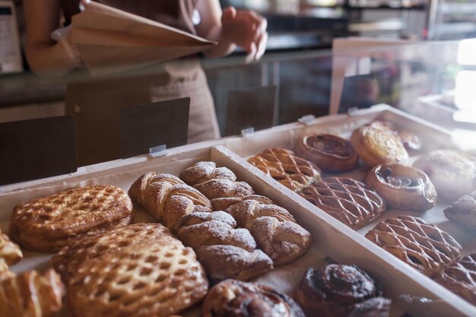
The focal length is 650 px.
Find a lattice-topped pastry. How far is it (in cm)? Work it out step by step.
Location: (69, 217)
Edge pixels: (10, 232), (130, 201)
Apparent span = sqrt((130 - 10)^2 + (232 - 201)^2) = 124 px
Actual span: about 13.2 cm
Distance from the camera = focal length * actual span / apparent span = 650 * 13.2 / 124 = 69.2 cm
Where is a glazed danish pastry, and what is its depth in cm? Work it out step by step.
Location: (416, 243)
Edge pixels: (373, 228), (457, 258)
Apparent span = sqrt((457 - 373)^2 + (258 - 228)^2) = 89 px
Actual span: about 9.9 cm
Distance from the camera = focal length * actual span / apparent span = 650 * 9.9 / 89 = 72.3 cm
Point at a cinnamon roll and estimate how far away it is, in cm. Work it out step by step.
Location: (403, 186)
Edge pixels: (368, 173), (436, 200)
Apparent span = sqrt((436 - 368)^2 + (200 - 173)^2) = 73 px
Actual span: about 9.3 cm
Distance from the camera = focal length * actual span / apparent span = 650 * 9.3 / 73 = 82.8 cm
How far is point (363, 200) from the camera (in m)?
0.801
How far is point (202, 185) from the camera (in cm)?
77.7
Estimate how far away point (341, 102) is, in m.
1.015
